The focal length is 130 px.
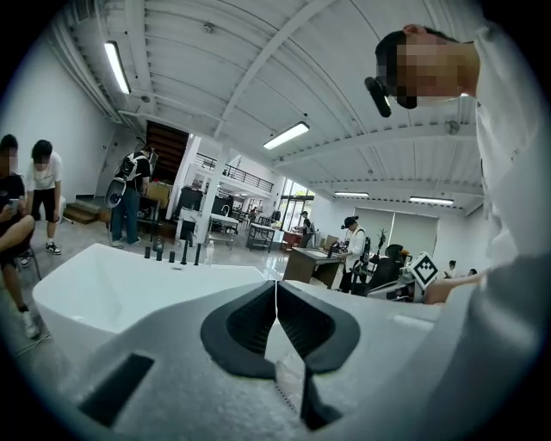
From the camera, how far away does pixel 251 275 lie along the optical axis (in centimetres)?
115.4

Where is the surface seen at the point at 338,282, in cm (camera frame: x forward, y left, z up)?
(264.3, -145.0, -151.8)

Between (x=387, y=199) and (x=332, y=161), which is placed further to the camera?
(x=387, y=199)

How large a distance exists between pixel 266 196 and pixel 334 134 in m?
2.989

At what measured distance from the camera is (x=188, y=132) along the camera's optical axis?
2607 millimetres

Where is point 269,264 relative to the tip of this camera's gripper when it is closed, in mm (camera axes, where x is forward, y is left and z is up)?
(2976, 175, -1121)

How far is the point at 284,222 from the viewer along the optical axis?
4.548 meters

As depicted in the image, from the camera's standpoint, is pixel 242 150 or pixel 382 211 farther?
pixel 382 211

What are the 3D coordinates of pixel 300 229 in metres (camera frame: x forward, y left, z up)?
(4.337, -0.818, -0.417)

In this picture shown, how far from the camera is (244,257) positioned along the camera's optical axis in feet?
10.225

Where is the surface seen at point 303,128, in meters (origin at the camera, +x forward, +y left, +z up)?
(1.838, -0.445, 1.428)

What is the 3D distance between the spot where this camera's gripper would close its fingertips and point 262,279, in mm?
1149

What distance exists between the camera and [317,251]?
211.9 cm

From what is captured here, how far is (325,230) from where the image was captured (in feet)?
16.341

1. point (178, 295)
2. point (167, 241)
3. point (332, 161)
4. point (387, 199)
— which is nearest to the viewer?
point (178, 295)

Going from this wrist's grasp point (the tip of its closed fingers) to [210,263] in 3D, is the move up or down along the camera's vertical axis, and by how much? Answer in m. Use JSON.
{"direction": "down", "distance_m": 0.358}

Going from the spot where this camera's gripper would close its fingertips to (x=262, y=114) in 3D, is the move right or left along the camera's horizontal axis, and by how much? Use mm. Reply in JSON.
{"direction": "left", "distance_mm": 273}

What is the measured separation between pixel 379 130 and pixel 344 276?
104.46 inches

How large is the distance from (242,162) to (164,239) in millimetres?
3528

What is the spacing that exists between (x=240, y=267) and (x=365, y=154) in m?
3.291

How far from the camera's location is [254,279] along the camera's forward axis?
1.089 meters

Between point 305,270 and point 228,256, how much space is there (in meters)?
1.956

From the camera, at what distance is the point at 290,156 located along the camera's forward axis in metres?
3.439

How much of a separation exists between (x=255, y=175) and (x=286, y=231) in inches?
91.73

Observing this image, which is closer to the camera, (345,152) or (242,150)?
(345,152)

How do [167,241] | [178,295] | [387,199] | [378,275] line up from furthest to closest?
[387,199], [167,241], [378,275], [178,295]

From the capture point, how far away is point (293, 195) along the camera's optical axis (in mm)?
4592
